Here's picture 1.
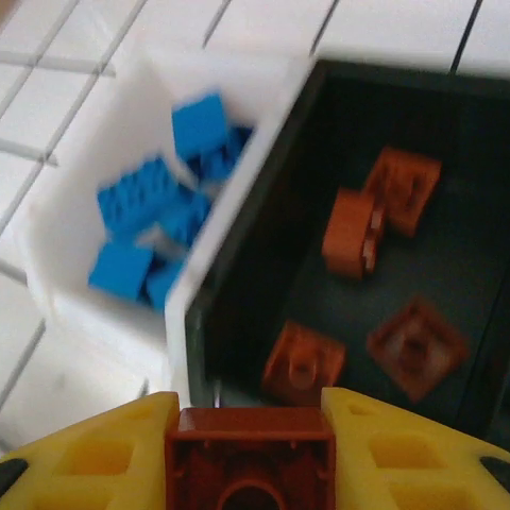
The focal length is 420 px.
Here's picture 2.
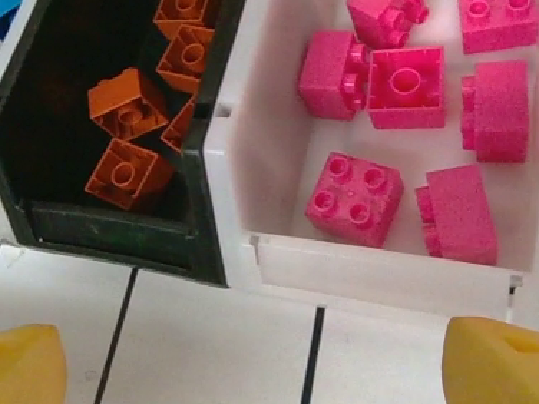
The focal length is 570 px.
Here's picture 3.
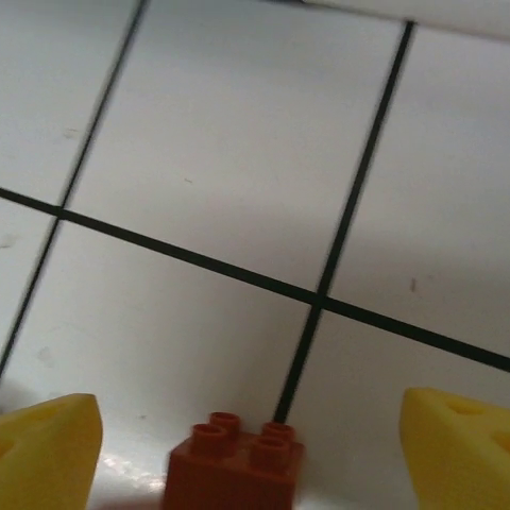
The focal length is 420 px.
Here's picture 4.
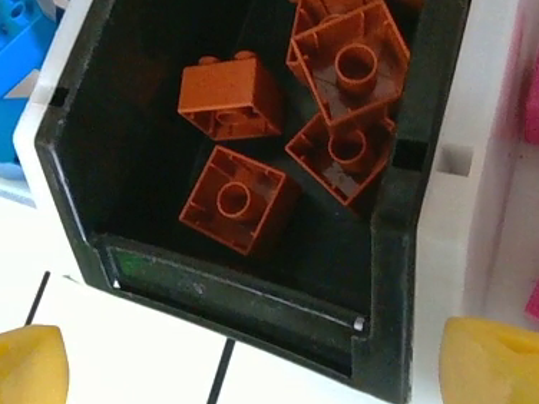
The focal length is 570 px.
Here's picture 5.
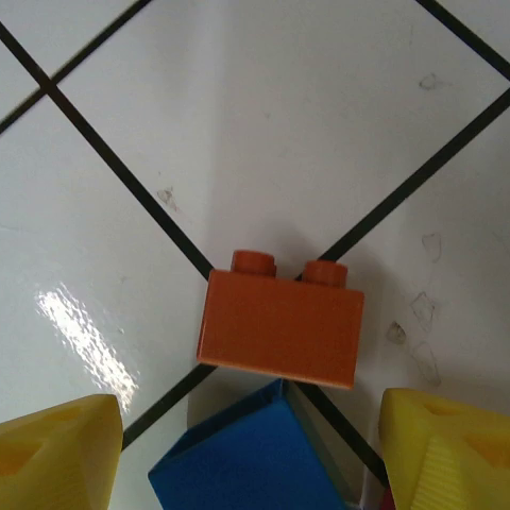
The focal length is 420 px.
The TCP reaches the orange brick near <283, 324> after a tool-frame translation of 1 cm right, 2 cm up and 0 cm forward.
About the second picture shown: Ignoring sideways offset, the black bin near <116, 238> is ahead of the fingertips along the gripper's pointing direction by 14 cm.
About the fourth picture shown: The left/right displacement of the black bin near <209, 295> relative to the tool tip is 1 cm left.
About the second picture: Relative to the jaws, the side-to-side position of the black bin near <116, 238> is 6 cm left.
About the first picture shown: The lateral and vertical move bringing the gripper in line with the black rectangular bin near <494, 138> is 11 cm right and 4 cm up.
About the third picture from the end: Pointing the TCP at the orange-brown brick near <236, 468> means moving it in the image down.
